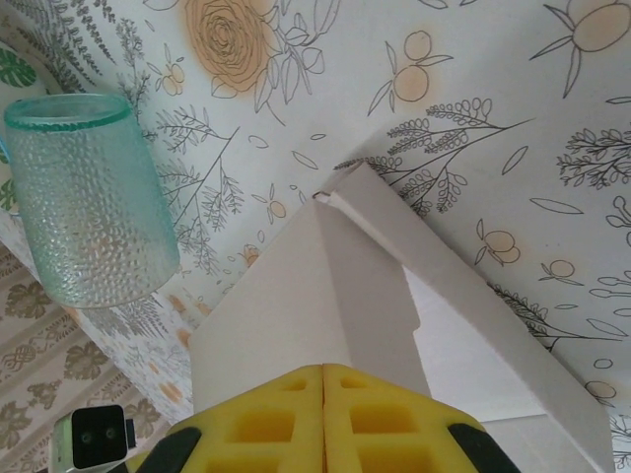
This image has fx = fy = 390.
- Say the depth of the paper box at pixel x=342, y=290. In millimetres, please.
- 123mm
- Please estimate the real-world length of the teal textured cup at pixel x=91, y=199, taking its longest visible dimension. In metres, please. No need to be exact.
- 0.11m
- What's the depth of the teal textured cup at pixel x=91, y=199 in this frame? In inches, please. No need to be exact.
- 7in
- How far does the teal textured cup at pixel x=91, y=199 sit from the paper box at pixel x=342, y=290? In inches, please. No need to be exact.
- 5in
